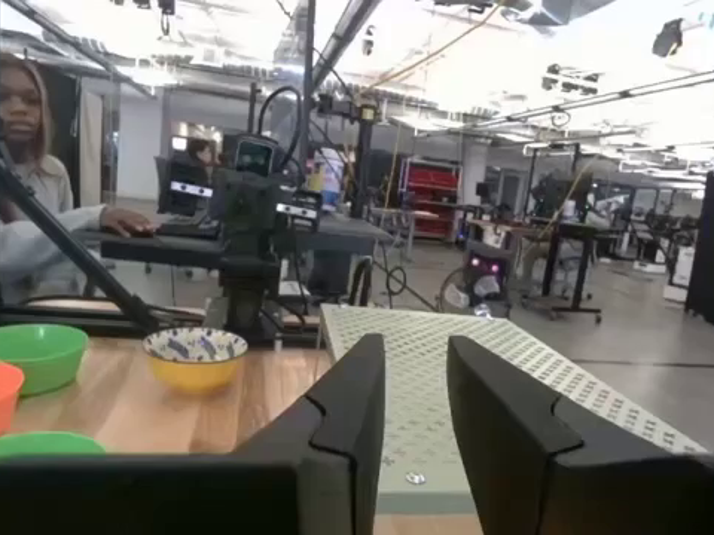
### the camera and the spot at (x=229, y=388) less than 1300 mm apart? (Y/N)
Y.

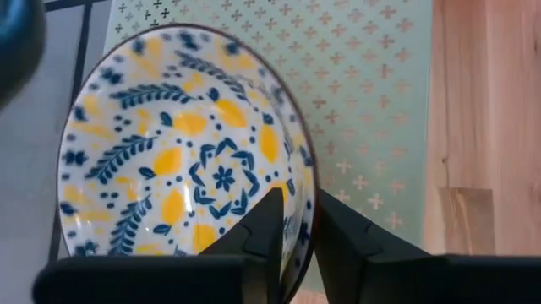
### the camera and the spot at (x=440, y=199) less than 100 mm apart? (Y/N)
N.

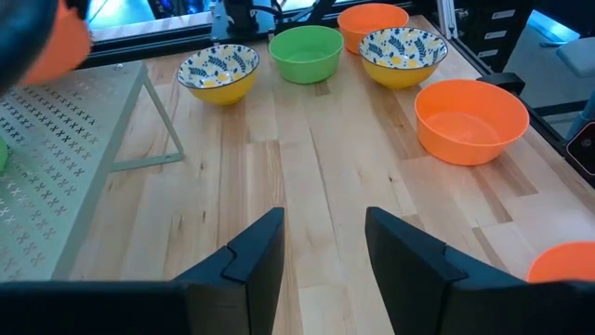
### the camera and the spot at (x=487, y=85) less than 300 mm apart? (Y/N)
N.

